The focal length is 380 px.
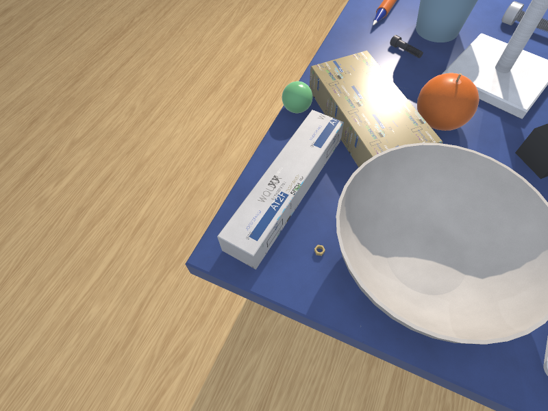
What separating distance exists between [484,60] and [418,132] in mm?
202

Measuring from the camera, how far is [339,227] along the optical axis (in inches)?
13.06

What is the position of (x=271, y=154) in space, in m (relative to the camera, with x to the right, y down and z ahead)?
(-0.003, -0.063, 0.464)

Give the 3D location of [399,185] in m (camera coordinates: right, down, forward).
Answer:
(0.134, -0.021, 0.402)

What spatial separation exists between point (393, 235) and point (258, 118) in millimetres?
1042

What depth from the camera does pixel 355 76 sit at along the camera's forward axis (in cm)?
47.4

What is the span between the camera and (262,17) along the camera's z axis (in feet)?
5.551

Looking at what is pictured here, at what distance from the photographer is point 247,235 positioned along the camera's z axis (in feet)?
1.204

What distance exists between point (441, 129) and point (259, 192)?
0.243m

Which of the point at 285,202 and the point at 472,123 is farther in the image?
the point at 472,123

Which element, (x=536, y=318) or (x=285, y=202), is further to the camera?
(x=285, y=202)

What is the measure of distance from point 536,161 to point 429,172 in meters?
0.140

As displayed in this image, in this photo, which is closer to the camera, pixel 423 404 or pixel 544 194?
pixel 544 194

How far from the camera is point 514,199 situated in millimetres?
363

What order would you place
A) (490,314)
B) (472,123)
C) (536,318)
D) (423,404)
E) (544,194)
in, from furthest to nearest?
(423,404) → (472,123) → (544,194) → (490,314) → (536,318)

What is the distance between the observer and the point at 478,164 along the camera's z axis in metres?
0.375

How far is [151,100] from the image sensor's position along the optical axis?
143.0cm

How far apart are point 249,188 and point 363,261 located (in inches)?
6.09

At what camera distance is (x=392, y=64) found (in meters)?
0.545

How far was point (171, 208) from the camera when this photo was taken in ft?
3.837

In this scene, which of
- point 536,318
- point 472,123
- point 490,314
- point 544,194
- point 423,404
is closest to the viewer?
point 536,318

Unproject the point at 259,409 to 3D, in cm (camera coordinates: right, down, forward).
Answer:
(-3.3, 47.4, 87.0)

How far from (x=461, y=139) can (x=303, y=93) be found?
20.5 centimetres
